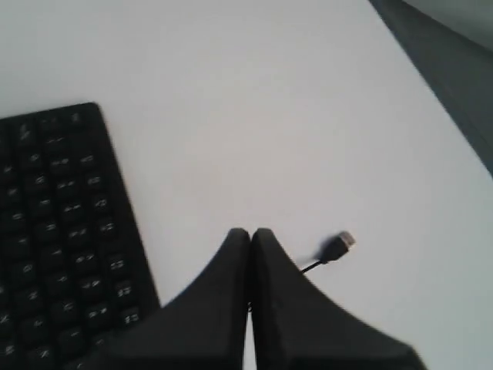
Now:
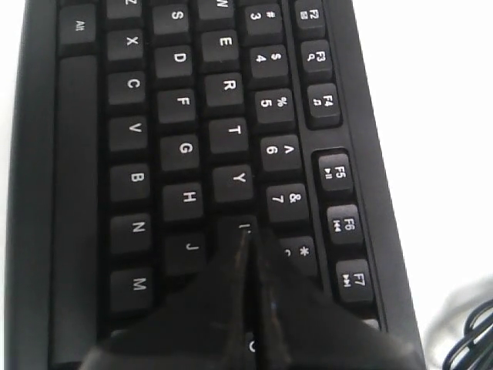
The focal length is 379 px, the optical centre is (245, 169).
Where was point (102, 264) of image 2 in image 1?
out of view
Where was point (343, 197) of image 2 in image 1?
[120, 278]
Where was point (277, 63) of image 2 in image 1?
[77, 211]
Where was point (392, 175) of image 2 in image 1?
[155, 257]
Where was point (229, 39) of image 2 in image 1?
[46, 201]
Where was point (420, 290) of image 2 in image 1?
hidden
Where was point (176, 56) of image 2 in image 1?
[13, 217]
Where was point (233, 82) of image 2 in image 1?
[50, 226]
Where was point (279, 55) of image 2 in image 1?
[77, 206]
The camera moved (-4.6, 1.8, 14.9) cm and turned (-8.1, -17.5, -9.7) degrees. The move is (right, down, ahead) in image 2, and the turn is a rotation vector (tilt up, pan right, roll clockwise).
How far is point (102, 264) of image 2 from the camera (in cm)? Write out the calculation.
In image 1: out of view, so can't triangulate
Depth by eye ≈ 13.4 cm
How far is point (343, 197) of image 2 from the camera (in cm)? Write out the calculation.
In image 1: (120, 278)
Lens distortion: small
With the camera's turn undone = (120, 278) rotated by (8.1, 17.5, 9.7) degrees = (231, 206)
Disparity in x = 231 − 343 = -112 px
Pixels from centre = 231 − 245 = -14 px
Depth = (focal length × move right − pixels from centre × move ahead) / disparity = (379 × (-4.6) − (-14) × 14.9) / (-112) = (-1743.4 − (-208.6)) / (-112) = -1534.8 / (-112) = 13.7 cm
